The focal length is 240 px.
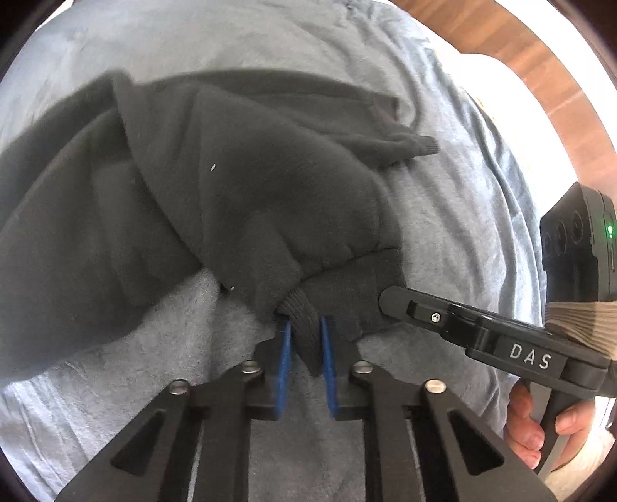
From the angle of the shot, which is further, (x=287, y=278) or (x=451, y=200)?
(x=451, y=200)

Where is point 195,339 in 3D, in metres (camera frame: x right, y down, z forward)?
(-0.055, 0.038, 0.105)

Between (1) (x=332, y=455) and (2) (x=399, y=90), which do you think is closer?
(1) (x=332, y=455)

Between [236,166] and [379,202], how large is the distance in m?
0.081

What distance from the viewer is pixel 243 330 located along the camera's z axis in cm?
11.7

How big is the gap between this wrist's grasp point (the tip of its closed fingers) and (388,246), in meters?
0.067

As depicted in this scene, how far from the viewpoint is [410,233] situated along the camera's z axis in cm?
17.6

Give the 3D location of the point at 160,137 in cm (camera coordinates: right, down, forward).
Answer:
(-7.3, -6.2, 9.0)

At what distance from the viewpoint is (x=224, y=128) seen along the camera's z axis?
0.317ft

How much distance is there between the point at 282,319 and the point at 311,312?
15 mm

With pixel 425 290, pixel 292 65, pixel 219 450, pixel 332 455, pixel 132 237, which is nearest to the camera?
pixel 219 450

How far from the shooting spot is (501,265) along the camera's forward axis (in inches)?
8.84

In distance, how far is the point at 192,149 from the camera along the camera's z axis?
0.097m

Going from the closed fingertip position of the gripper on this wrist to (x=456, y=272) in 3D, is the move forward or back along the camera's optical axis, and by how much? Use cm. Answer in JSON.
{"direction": "forward", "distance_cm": 5.8}

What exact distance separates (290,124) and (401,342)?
0.153 meters

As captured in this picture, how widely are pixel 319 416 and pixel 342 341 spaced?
0.058m

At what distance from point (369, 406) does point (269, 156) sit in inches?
4.35

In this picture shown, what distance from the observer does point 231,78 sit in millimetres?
127

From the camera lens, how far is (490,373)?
17.5 cm

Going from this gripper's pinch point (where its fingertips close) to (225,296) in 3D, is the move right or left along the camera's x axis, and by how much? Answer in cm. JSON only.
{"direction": "left", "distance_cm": 4.2}

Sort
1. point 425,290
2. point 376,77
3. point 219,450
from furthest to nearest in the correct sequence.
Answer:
point 376,77 > point 425,290 > point 219,450

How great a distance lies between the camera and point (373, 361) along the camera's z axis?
0.457ft

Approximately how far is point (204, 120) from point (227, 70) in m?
0.075

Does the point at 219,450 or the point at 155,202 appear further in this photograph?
the point at 155,202

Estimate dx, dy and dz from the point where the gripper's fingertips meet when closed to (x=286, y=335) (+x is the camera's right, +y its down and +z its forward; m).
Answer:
(-0.009, -0.001, -0.026)

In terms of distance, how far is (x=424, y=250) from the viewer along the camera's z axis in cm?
17.8

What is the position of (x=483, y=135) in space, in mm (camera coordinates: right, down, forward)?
(309, -222, 285)
